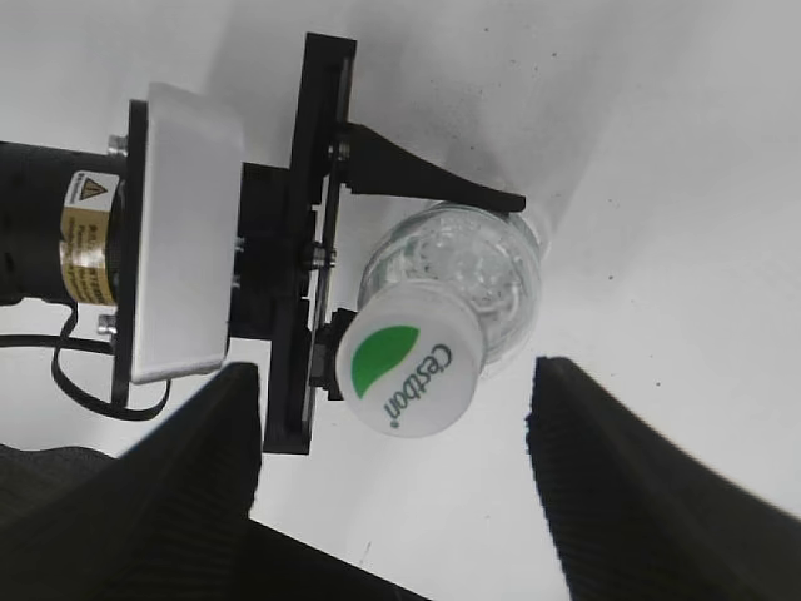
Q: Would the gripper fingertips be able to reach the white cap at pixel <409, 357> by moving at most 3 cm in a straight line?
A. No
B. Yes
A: B.
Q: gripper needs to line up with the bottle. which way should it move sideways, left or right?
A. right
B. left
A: A.
